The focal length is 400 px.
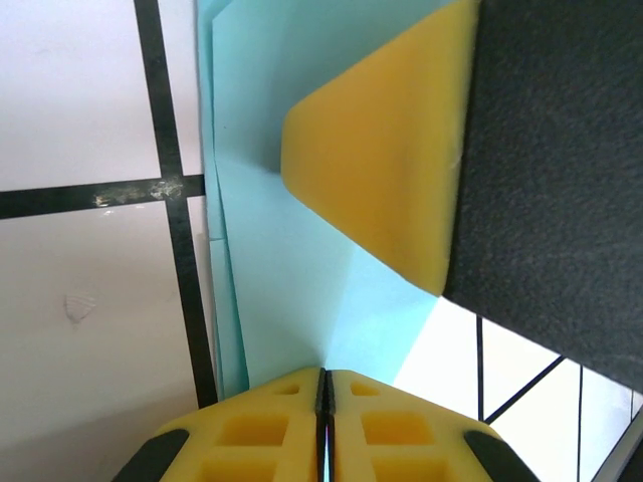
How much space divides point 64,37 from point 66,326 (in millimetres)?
45

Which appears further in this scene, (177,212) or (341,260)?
(341,260)

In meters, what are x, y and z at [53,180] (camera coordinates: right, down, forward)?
(-0.041, -0.010, 0.060)

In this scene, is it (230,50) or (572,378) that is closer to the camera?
(230,50)

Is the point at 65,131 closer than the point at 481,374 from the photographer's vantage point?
Yes

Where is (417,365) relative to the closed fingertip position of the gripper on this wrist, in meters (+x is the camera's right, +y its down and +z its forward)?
(0.029, 0.003, 0.028)

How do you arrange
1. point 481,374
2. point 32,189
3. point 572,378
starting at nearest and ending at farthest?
point 32,189 < point 481,374 < point 572,378

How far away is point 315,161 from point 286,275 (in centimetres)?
3.1

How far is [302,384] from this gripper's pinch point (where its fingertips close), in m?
0.014

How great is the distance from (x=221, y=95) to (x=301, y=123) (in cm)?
1.9

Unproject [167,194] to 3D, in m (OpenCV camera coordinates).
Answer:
(-0.027, -0.009, 0.071)

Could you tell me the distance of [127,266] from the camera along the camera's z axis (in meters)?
0.068

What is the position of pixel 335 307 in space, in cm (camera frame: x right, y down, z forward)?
(0.4, 1.6, 9.8)

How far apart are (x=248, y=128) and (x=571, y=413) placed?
22.7 cm

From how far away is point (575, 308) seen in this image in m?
0.041

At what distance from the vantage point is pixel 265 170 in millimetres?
83

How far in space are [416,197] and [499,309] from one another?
17 mm

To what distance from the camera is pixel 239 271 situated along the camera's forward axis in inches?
3.20

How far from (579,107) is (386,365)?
0.089 m

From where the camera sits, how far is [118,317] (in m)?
0.068

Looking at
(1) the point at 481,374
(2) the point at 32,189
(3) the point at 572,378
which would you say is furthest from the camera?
(3) the point at 572,378

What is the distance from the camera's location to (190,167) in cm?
7.3

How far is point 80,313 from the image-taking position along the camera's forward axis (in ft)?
0.210

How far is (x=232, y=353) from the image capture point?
0.269 ft

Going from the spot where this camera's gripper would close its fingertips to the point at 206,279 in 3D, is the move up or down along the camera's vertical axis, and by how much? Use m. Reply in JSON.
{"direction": "up", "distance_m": 0.027}

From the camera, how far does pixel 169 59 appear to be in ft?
0.226

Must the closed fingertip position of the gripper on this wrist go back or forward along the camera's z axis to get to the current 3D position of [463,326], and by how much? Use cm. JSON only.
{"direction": "forward", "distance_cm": 4.2}
